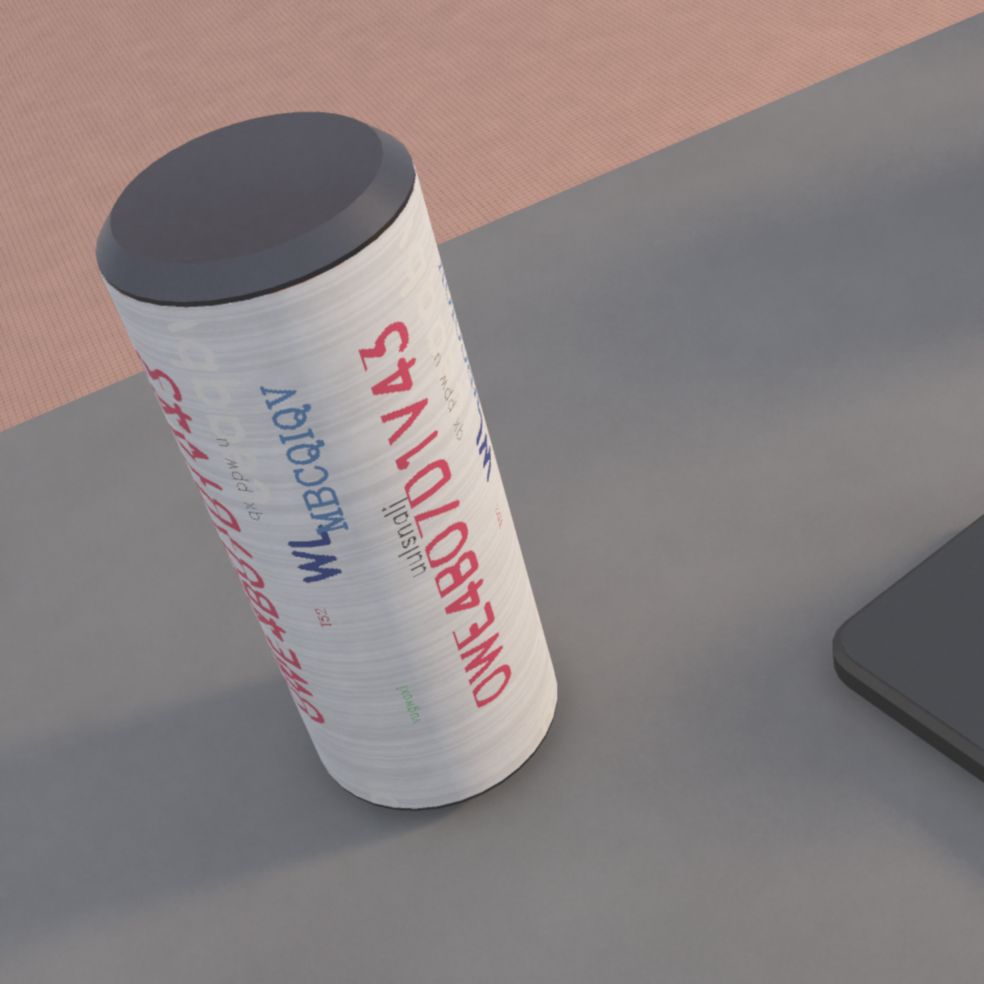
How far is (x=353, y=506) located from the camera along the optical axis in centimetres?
25.0

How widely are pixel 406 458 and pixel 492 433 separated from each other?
148 millimetres

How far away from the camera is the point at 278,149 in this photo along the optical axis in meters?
0.245

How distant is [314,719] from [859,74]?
0.313 m

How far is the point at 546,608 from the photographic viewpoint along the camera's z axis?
344 millimetres

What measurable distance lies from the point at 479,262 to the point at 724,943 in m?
0.246

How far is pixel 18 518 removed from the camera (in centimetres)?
41.2

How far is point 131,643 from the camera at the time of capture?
36.5 cm

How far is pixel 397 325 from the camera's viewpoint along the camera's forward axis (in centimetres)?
23.7

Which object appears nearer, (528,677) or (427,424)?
(427,424)

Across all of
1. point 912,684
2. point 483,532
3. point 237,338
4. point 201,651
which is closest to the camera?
point 237,338

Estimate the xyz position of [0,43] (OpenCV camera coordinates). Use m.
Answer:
(-1.068, -0.974, 3.268)

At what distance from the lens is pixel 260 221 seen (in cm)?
22.9

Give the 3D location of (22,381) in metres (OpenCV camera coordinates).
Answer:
(-0.694, -0.164, 2.222)

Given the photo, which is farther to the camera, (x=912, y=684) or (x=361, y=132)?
(x=912, y=684)

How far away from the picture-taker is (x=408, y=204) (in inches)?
9.20

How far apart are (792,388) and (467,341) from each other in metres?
0.097
